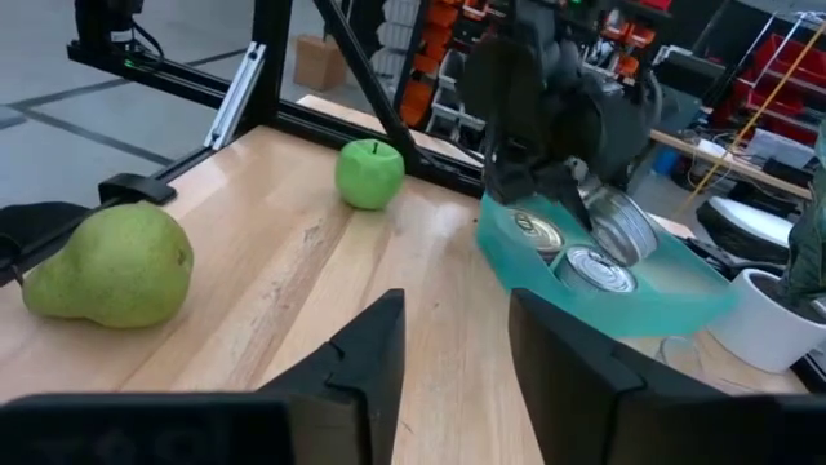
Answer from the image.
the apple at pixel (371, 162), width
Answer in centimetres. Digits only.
7.5
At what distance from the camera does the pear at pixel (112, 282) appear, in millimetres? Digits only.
245
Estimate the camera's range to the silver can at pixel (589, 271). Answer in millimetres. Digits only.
443
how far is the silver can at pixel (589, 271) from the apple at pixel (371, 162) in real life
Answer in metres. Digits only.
0.261
